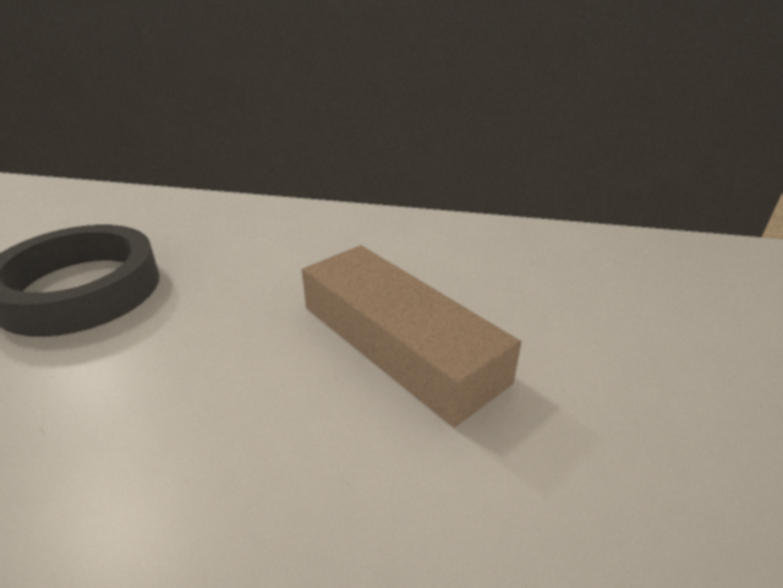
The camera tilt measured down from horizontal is 35°.
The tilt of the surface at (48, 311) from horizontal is 90°.
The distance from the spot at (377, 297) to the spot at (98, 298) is 6.6 in.
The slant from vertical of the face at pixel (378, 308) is 90°.
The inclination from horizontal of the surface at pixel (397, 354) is 90°.
